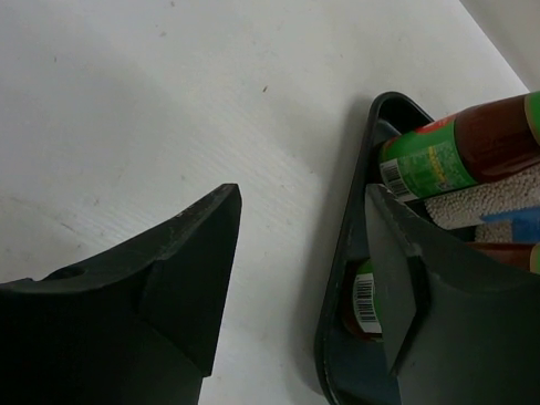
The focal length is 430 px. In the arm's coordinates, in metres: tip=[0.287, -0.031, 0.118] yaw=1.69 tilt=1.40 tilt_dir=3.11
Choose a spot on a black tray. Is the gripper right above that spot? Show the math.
Black tray: at (353, 376)
Going straight down, the gripper lands at: (167, 246)
Offset right in the image ≈ 0.132 m
Offset up in the image ≈ -0.062 m
Image right, in the arm's axes = (cos(yaw), sin(yaw)) = (cos(1.69), sin(1.69)) = (-0.119, 0.993)
Image up, in the arm's axes = (-sin(yaw), cos(yaw)) = (-0.993, -0.119)
Move = offset right × image right + offset up × image up = 0.132 × (-0.119, 0.993) + (-0.062) × (-0.993, -0.119) = (0.046, 0.138) m
Goal = tip + move = (0.287, -0.031) + (0.046, 0.138) = (0.333, 0.107) m
Distance to move = √(0.046² + 0.138²) = 0.145 m
Lined up (within 0.02 m)? 0.145 ≥ 0.02, so no
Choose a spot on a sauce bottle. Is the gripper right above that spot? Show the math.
Sauce bottle: at (484, 144)
Going straight down, the gripper lands at: (167, 246)
Offset right in the image ≈ 0.146 m
Offset up in the image ≈ 0.068 m
Image right, in the arm's axes = (cos(yaw), sin(yaw)) = (cos(1.69), sin(1.69)) = (-0.119, 0.993)
Image up, in the arm's axes = (-sin(yaw), cos(yaw)) = (-0.993, -0.119)
Move = offset right × image right + offset up × image up = 0.146 × (-0.119, 0.993) + 0.068 × (-0.993, -0.119) = (-0.085, 0.137) m
Goal = tip + move = (0.287, -0.031) + (-0.085, 0.137) = (0.202, 0.106) m
Distance to move = √((-0.085)² + 0.137²) = 0.161 m
Lined up (within 0.02 m)? 0.161 ≥ 0.02, so no
